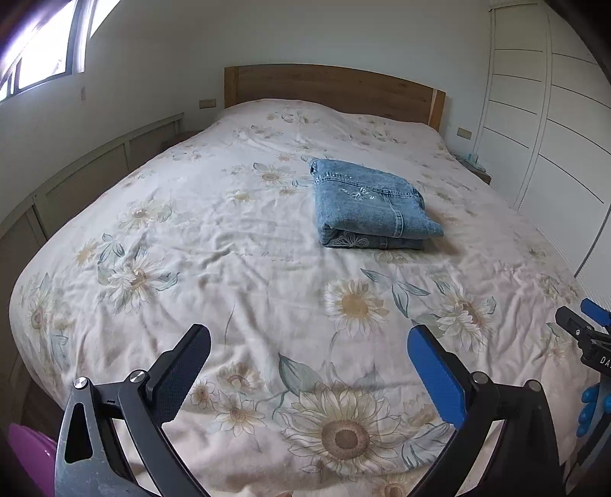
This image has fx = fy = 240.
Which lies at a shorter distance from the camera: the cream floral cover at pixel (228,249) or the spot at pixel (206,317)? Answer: The spot at pixel (206,317) is closer to the camera.
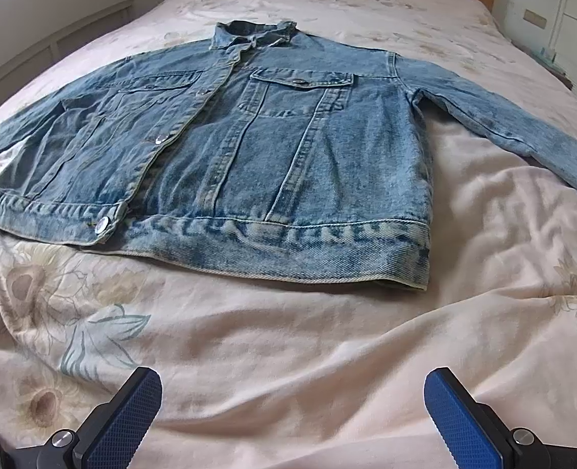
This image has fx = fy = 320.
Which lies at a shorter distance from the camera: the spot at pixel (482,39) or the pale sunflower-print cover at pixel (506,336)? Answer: The pale sunflower-print cover at pixel (506,336) is closer to the camera.
